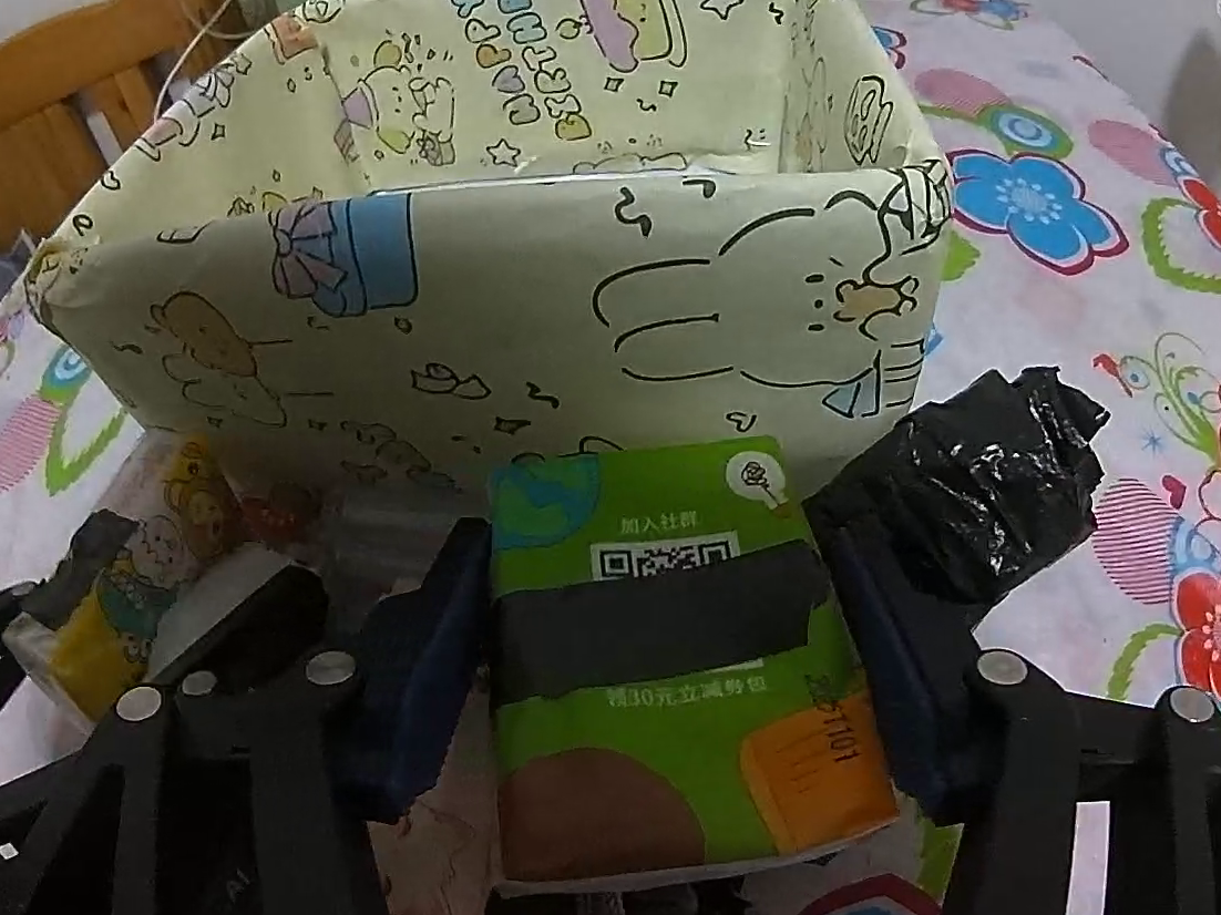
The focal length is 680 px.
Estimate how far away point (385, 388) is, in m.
0.123
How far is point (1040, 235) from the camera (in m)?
0.227
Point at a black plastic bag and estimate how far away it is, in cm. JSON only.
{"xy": [980, 489], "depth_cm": 10.9}
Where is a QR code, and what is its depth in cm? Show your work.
Position in the image: (611, 558)
Opposite edges: (592, 562), (738, 551)
Size in pixels = √((738 - 592)² + (562 - 551)²) = 146 px
Actual size ≈ 2.2 cm
Depth = focal length · actual size / size in pixels = 680 · 2.2 / 146 = 10.2 cm
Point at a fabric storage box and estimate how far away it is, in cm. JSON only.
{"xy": [475, 218], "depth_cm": 9.4}
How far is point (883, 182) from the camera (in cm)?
9.0
